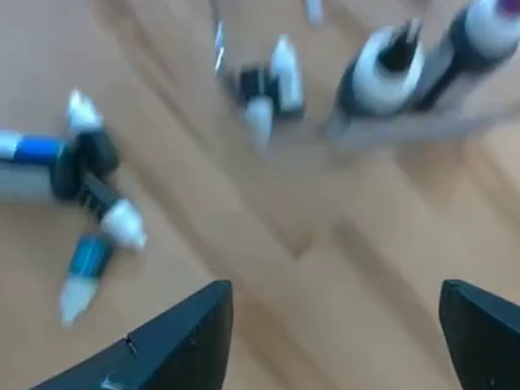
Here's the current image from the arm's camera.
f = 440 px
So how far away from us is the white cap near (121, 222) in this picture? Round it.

25 centimetres

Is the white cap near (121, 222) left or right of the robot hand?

Left

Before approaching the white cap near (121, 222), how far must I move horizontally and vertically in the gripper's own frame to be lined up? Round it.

Left: 11 centimetres, down: 3 centimetres

